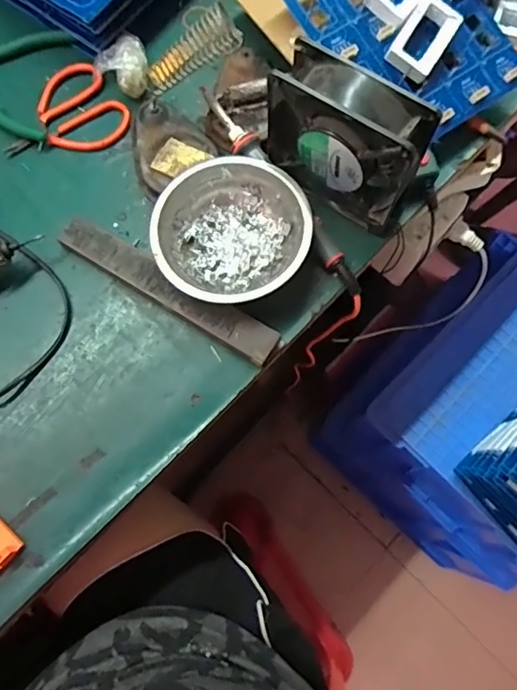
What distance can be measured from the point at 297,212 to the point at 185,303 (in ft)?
0.390

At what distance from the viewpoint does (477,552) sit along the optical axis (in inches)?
32.97

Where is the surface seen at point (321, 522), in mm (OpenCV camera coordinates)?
(147, 412, 1186)

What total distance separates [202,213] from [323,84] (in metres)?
0.148

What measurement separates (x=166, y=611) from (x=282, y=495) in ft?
2.555

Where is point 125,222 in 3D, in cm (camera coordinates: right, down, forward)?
(-12.0, -11.0, 46.0)

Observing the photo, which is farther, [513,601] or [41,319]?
[513,601]

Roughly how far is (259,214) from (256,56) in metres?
0.163

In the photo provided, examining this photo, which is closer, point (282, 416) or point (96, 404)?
point (96, 404)

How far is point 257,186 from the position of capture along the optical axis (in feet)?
1.438

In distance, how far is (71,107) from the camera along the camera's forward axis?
49.2 centimetres

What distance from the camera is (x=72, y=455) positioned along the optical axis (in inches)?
15.90

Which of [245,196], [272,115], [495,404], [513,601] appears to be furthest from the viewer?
[513,601]

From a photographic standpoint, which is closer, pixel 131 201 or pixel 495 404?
pixel 131 201

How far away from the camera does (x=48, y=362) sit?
424 millimetres

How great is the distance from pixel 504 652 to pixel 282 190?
1230 mm

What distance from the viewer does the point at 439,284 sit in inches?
42.15

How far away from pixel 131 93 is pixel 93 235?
152mm

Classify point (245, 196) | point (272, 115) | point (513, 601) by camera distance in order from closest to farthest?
point (272, 115) < point (245, 196) < point (513, 601)

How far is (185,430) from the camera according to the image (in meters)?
0.398

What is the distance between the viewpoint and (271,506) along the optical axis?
1.223 metres

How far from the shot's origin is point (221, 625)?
1.473 feet

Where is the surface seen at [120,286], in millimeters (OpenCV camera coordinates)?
(-119, -50, 440)
